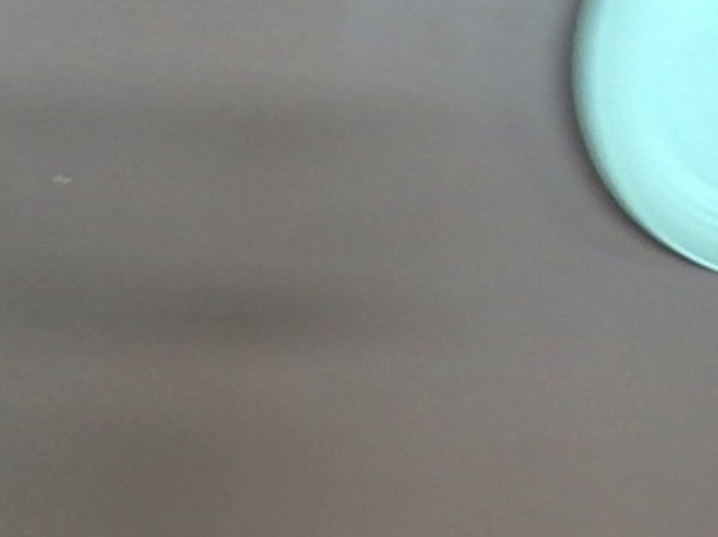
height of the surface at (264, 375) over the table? Its height is 0.0 centimetres.
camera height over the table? It's 51.0 centimetres up.
